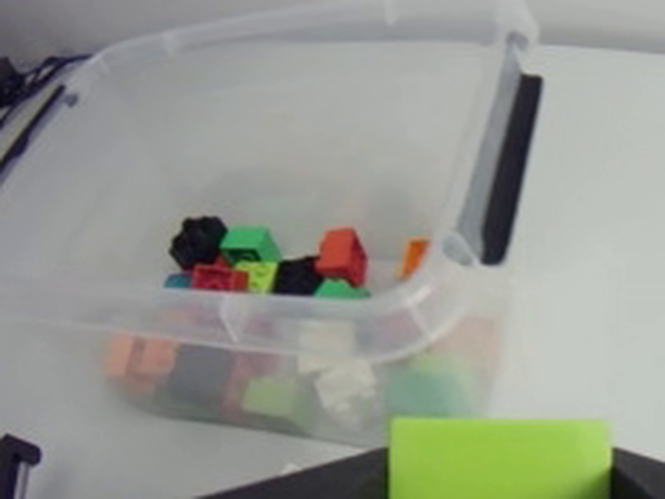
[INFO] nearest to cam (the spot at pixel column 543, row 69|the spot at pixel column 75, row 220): The spot at pixel column 75, row 220
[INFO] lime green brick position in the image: column 498, row 471
